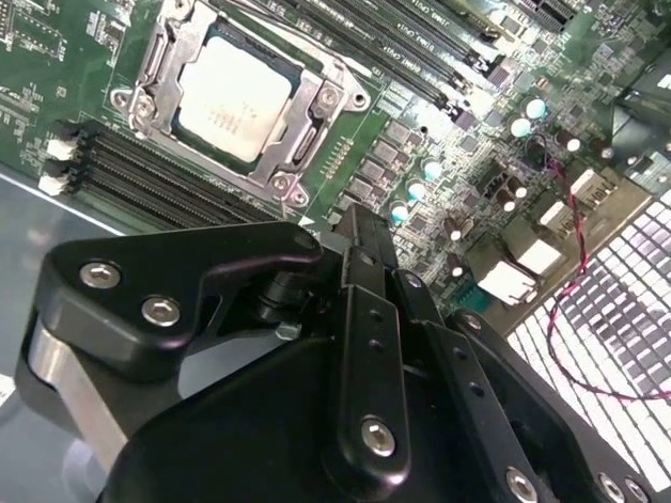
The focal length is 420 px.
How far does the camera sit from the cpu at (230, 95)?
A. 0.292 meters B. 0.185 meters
B
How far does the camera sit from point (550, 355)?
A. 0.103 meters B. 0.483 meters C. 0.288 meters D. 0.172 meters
D
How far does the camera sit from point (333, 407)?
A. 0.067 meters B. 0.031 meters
A
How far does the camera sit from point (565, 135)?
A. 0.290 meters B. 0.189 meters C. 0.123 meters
B
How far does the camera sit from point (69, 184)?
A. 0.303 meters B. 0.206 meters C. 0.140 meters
B
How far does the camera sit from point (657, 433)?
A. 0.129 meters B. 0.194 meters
A
